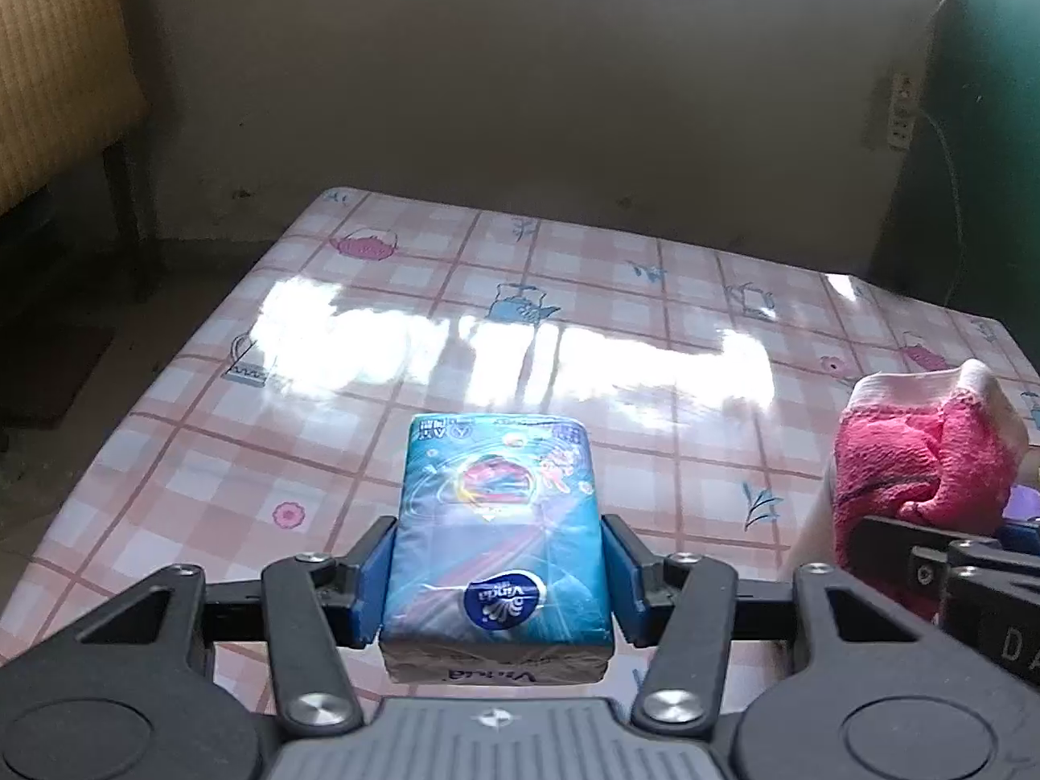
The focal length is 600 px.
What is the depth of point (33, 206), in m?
0.761
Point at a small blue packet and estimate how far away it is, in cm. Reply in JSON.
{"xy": [495, 594], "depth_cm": 12.4}
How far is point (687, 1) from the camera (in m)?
0.904
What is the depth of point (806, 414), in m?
0.440
